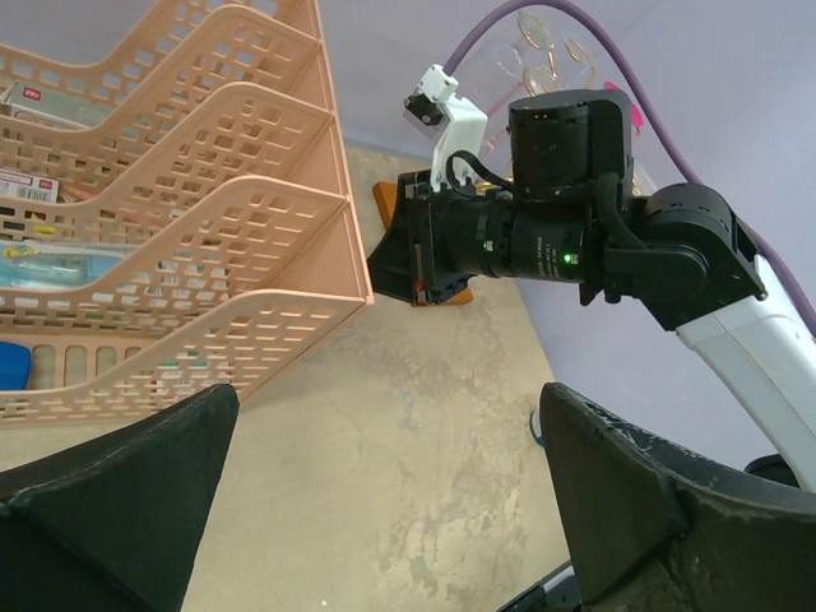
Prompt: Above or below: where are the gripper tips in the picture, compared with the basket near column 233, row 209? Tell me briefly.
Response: The gripper tips appear below the basket near column 233, row 209 in the picture.

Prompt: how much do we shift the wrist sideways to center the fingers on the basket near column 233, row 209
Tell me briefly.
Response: Estimate: 11.5 cm to the left.

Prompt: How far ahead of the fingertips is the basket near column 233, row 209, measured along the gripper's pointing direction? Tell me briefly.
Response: About 20.0 cm, forward only.

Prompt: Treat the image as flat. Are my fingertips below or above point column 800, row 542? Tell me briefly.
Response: The fingertips appear above point column 800, row 542 in the image.

